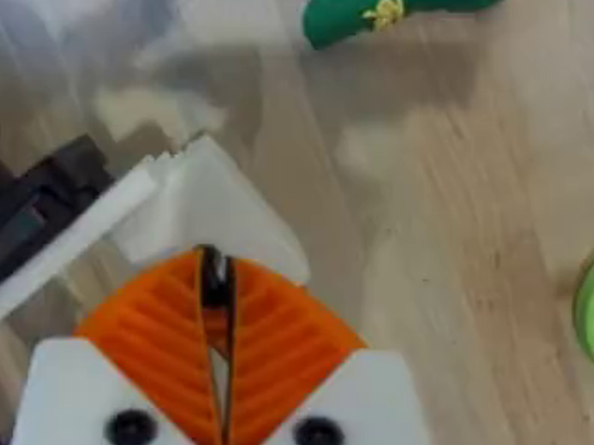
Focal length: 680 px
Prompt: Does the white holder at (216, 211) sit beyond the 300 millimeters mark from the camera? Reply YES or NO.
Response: NO

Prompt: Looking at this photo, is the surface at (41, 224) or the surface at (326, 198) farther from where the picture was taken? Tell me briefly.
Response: The surface at (326, 198) is the farther one.

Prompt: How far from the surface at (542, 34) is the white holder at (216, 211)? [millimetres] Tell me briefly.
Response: 247 millimeters

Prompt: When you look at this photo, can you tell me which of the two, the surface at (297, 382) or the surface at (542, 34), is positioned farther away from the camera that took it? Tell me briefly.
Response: The surface at (542, 34) is deeper.

